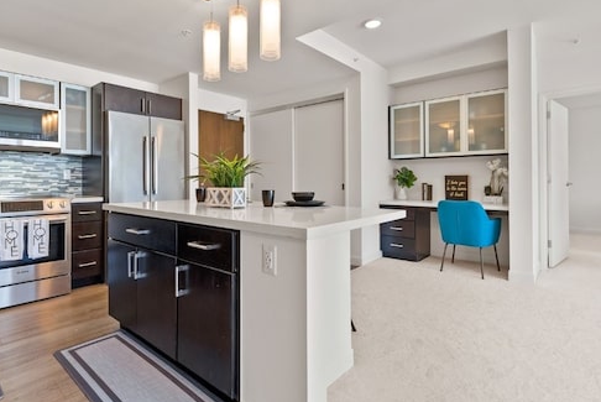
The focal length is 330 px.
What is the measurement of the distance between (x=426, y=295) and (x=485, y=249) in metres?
1.69

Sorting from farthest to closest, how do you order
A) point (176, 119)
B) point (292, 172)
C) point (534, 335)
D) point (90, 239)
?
point (292, 172)
point (176, 119)
point (90, 239)
point (534, 335)

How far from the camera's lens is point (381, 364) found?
6.48ft

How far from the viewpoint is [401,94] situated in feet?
15.3

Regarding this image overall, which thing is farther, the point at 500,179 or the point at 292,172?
the point at 292,172

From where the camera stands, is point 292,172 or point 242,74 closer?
point 242,74

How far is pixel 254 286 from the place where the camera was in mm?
1380

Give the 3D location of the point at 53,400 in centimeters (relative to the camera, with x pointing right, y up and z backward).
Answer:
(-119, -95, -158)

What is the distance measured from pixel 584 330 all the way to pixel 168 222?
2.77 meters

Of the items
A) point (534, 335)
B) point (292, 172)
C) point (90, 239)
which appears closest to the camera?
point (534, 335)

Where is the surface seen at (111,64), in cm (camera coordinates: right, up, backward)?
(-212, 153, -348)

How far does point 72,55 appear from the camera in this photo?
10.3 ft

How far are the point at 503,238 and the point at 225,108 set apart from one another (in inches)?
162

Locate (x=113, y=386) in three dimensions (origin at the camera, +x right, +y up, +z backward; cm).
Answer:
(-95, -93, -169)

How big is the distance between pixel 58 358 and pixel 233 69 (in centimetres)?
204

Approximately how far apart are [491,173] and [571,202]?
3517mm

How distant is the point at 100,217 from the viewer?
10.7 feet

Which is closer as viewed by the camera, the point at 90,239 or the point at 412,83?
the point at 90,239

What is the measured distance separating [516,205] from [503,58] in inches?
61.3

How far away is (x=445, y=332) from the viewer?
2.40m

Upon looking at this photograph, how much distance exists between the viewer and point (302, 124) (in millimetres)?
4892

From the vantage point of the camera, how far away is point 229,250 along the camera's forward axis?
57.0 inches

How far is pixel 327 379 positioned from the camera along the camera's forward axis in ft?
4.55
